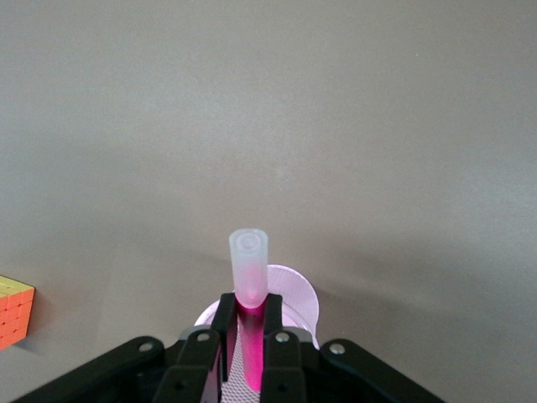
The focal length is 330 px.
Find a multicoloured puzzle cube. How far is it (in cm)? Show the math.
Pixel: (15, 309)
Edges: (17, 281), (17, 342)
Span in the image = 342 - 281 = 61 px
Physical span ≈ 6.5 cm
Depth = focal length × physical span / span in the image = 330 × 6.5 / 61 = 35.2 cm
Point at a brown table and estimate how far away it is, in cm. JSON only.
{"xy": [336, 127], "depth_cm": 28.9}
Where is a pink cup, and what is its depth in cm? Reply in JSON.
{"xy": [296, 295], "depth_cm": 27.1}
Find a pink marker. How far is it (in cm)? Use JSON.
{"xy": [248, 290], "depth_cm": 14.4}
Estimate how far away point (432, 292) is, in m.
0.283
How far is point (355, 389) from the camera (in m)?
0.098
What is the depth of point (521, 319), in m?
0.272
